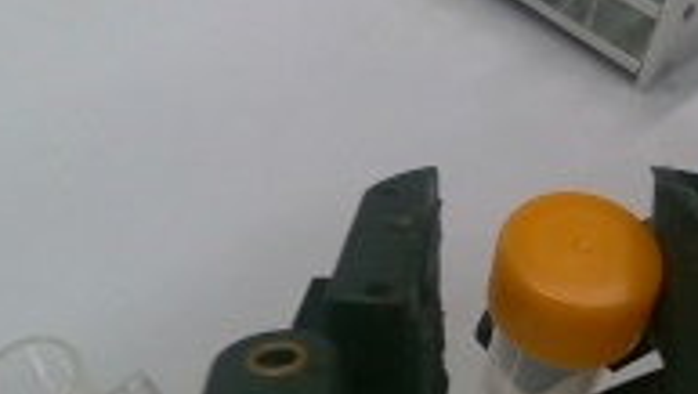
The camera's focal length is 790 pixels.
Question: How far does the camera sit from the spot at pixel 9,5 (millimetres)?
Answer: About 382 millimetres from the camera.

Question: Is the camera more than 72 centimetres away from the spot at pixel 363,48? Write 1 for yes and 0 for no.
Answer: 0

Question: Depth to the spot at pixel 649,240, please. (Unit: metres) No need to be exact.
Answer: Approximately 0.10 metres.

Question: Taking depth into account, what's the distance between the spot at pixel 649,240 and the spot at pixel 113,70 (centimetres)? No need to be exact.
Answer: It comes to 29 centimetres.

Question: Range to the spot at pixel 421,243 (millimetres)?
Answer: It's about 87 millimetres away.

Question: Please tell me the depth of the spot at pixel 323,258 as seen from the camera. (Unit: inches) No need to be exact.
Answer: The depth is 11 inches.

